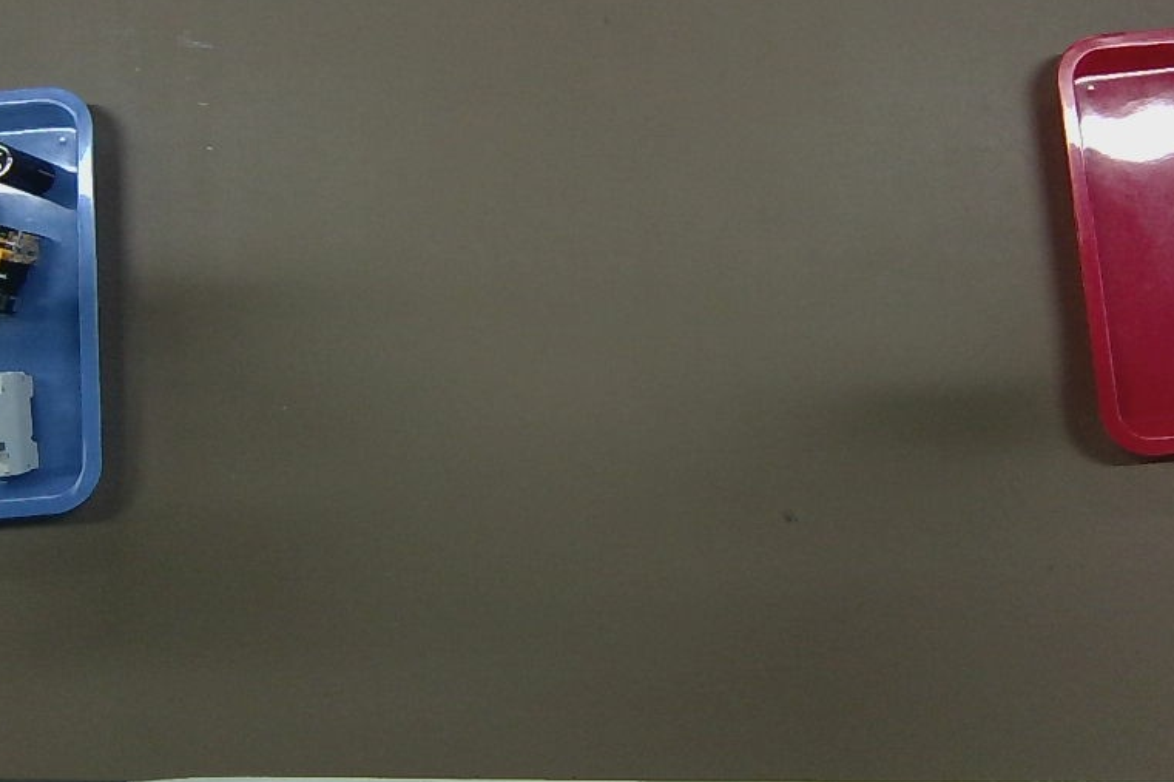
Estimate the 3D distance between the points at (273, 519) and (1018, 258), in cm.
63.3
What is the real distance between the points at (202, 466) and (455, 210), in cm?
28.6
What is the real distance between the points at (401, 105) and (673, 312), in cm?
28.1
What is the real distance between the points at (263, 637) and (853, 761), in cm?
46.7
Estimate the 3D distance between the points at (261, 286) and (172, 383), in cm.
10.4
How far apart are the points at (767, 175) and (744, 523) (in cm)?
28.1
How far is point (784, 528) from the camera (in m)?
0.836
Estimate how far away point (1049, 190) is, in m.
0.856
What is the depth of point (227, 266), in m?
0.854
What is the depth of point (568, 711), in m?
0.816
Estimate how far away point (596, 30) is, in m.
0.877
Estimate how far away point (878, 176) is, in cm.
86.2
